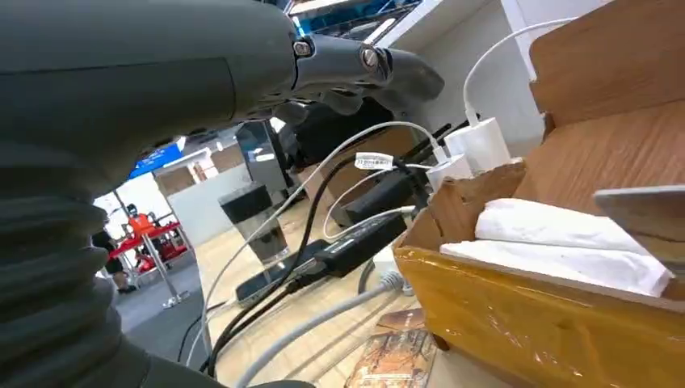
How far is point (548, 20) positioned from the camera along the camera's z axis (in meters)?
0.333

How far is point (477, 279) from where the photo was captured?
13.6 centimetres

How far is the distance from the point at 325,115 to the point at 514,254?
1.783 ft

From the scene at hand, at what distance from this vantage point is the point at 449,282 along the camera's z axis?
154mm

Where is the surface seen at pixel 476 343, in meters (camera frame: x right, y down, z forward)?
(0.058, 0.066, 0.161)

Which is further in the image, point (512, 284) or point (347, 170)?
point (347, 170)

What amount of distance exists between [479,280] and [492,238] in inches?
2.36

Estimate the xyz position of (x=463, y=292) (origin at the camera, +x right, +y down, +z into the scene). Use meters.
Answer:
(0.048, 0.039, 0.148)

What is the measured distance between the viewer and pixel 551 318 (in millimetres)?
114

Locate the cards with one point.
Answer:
(393, 358)

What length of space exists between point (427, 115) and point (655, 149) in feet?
1.711

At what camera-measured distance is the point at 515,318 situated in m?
0.129

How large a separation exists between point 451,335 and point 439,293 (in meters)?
0.027

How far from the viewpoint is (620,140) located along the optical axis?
18.4 centimetres

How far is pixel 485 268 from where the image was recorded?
13.1cm

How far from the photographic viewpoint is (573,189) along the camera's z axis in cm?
18.6
